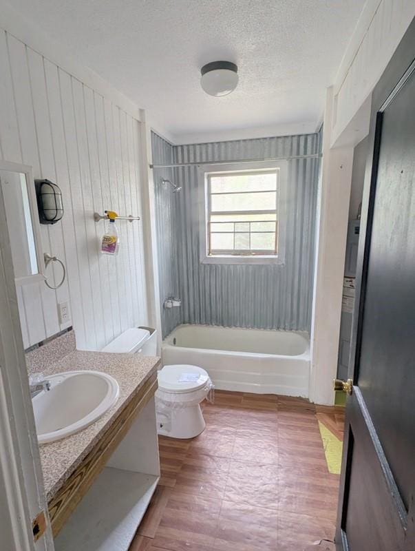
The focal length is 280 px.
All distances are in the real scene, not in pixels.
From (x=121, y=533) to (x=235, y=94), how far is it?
2.78m

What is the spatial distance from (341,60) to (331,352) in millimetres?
2046

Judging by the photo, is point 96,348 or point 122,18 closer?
point 122,18

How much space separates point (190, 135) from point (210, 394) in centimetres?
258

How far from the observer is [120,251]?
2.14 metres

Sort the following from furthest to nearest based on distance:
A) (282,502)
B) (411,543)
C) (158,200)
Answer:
1. (158,200)
2. (282,502)
3. (411,543)

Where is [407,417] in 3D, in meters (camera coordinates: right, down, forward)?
(0.43, 0.30, 0.61)

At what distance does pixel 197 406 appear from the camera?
2.14m

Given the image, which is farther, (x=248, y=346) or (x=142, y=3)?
(x=248, y=346)

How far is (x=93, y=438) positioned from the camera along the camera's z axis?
3.22 ft

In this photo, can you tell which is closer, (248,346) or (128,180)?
(128,180)

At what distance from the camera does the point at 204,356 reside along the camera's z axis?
8.91 ft

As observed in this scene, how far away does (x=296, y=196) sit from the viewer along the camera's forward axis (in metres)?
2.87

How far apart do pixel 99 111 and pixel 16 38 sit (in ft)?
1.94

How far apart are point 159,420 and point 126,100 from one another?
243 centimetres

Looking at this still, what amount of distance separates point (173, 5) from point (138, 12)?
0.53ft

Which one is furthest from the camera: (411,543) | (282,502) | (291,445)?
(291,445)

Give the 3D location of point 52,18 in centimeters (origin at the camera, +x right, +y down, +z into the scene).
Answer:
(-71, -118, 130)

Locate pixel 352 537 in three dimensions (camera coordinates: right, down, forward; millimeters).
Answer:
(531, 961, 1038)

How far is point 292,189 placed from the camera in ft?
9.43

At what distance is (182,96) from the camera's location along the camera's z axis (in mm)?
2072

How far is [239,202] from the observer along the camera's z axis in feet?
10.1

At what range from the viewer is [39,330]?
56.0 inches
